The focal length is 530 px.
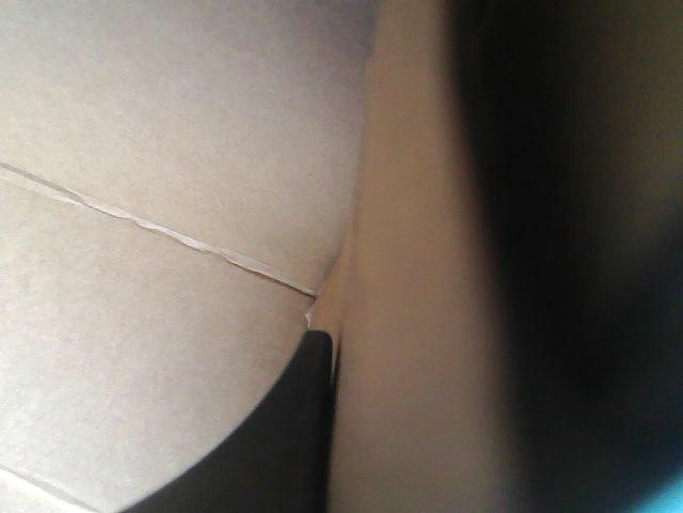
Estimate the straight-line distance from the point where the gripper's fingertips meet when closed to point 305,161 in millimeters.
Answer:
136

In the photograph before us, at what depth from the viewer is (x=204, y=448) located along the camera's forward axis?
253 millimetres

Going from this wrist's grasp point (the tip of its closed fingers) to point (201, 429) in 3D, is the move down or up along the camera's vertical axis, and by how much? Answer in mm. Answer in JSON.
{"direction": "down", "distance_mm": 62}

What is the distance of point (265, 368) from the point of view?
0.250 meters

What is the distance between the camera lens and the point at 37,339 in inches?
10.03

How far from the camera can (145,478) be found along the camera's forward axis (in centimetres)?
25.8

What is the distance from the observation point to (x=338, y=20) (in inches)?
9.22

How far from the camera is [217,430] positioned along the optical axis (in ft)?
0.829

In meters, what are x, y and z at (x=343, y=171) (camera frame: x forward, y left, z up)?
(0.240, -0.001, 0.027)

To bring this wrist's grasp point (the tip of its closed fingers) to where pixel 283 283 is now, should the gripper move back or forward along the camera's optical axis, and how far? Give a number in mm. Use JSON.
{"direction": "forward", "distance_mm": 125}

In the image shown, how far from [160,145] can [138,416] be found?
0.424 ft

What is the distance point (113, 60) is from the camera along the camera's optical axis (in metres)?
0.238

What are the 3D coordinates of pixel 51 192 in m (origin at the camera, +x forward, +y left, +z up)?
(0.249, 0.135, 0.018)

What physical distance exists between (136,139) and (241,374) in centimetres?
12.0

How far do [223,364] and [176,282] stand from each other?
1.77 inches

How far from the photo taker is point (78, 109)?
0.797ft

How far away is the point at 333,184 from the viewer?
0.241 meters

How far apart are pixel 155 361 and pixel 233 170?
0.324 ft

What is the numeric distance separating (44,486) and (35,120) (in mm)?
174

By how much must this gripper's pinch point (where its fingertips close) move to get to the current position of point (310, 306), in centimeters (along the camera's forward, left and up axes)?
(12.4, 1.6, -0.3)

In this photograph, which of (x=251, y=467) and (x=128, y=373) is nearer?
(x=251, y=467)

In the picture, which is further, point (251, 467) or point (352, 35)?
point (352, 35)

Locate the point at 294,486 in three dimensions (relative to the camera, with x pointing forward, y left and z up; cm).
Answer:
(6.3, 0.6, -3.0)

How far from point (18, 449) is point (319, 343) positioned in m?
0.230
